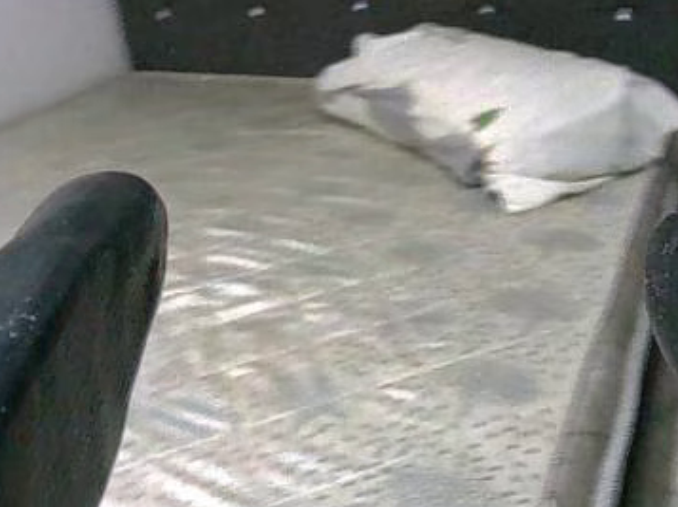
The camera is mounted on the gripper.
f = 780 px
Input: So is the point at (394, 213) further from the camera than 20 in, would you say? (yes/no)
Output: yes
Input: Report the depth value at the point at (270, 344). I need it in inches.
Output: 27.8 in
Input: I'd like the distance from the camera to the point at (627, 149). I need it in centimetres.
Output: 109.1 cm
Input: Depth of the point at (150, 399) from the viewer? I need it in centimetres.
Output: 65.4 cm
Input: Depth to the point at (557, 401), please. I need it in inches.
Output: 26.0 in
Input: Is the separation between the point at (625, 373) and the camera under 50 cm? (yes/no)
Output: no
